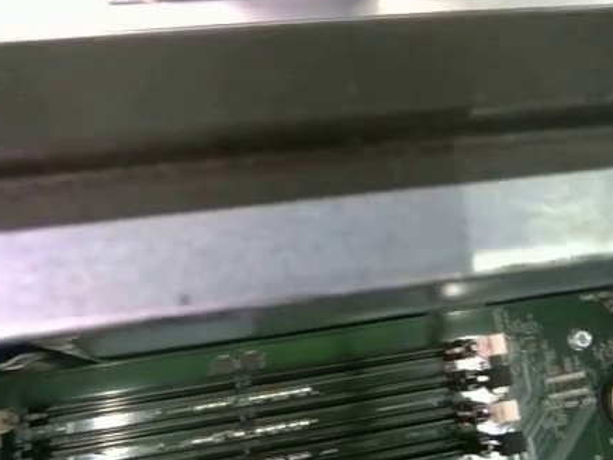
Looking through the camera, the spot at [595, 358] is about 18.9 cm away.
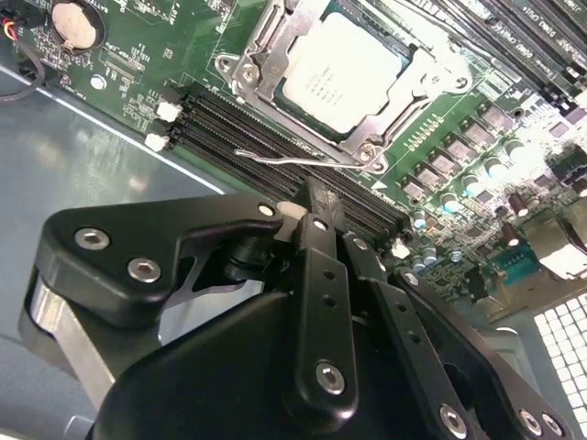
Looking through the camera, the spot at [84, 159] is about 20.3 cm away.
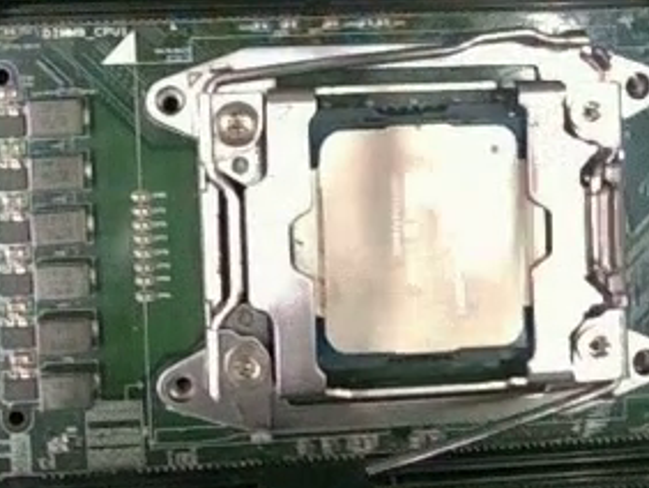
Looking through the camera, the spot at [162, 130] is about 17.6 cm away.
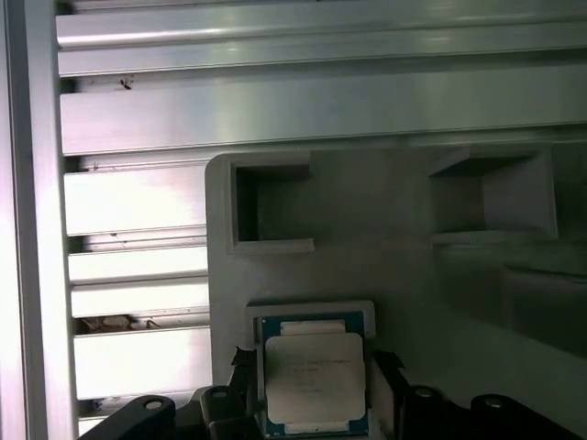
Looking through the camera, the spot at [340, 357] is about 15.8 cm away.
